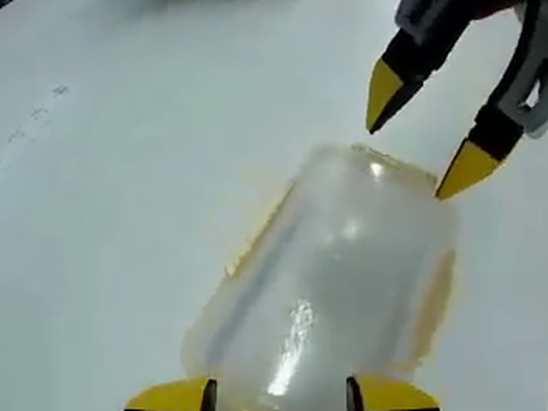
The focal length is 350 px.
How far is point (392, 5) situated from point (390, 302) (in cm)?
52.1

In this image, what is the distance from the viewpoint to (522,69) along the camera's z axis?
0.116 metres

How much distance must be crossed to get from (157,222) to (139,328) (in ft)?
0.290

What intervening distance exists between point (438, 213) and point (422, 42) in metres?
0.175

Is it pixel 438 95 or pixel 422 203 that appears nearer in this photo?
pixel 422 203

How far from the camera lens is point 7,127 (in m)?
0.352

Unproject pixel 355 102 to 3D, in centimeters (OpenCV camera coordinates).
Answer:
(8.7, -11.2, 36.4)

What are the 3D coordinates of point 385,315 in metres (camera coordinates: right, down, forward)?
(0.080, 0.079, 0.238)

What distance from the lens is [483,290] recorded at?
0.246 metres

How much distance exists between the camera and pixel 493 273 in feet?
0.830

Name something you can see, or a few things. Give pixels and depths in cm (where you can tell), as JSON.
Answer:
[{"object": "clear plastic food container", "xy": [322, 302]}, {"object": "white round tabletop", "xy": [75, 195], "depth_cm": 29.3}]

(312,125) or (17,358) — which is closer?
(17,358)

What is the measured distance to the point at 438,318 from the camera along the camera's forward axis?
0.235 m

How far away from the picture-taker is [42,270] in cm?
25.1

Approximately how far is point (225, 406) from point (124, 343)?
8.5 cm

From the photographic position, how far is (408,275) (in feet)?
0.835

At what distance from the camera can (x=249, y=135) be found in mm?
332
